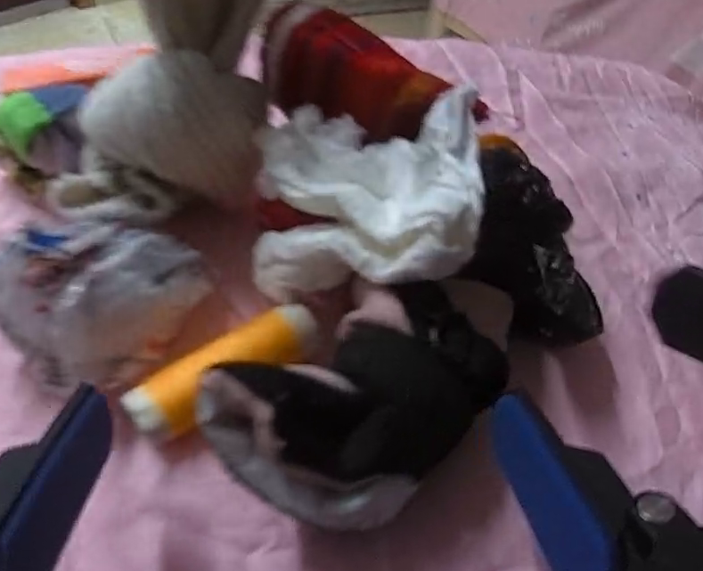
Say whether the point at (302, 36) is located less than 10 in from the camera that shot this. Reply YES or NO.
YES
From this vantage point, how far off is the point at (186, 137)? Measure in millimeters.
155 mm
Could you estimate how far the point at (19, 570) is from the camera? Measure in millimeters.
63 mm
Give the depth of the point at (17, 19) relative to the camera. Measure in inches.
74.3 in
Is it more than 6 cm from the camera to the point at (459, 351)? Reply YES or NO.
YES
